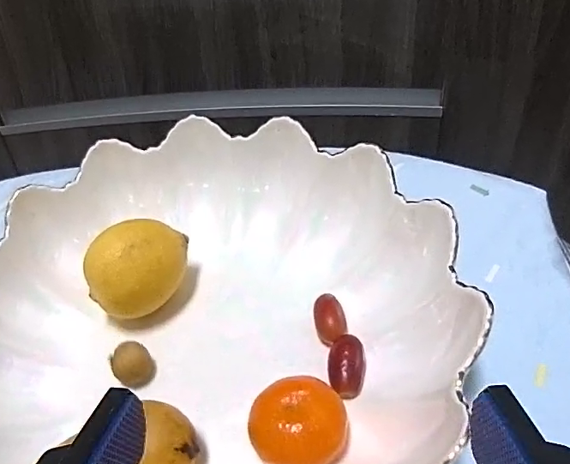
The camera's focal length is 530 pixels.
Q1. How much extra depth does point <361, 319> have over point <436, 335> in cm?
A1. approx. 4.7cm

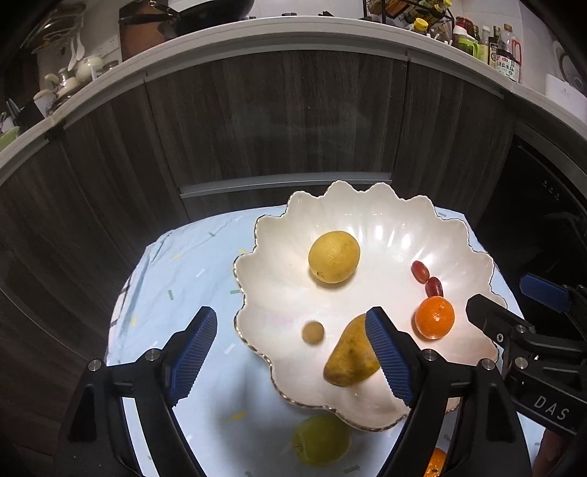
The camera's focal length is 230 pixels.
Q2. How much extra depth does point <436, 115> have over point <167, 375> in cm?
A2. approx. 34.0cm

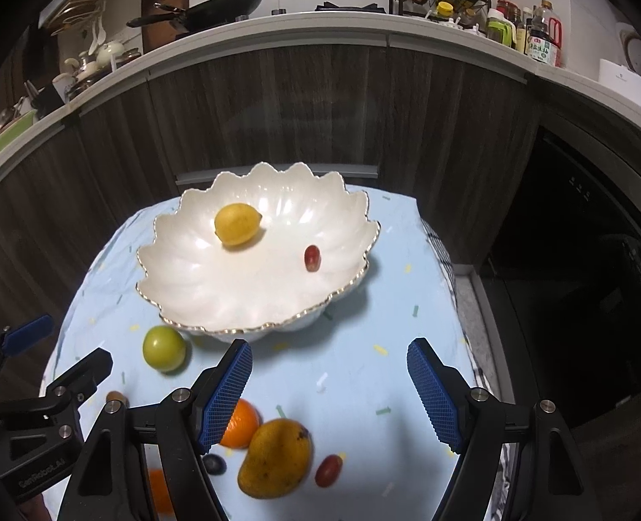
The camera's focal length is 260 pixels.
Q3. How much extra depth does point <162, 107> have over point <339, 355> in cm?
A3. approx. 26.8cm

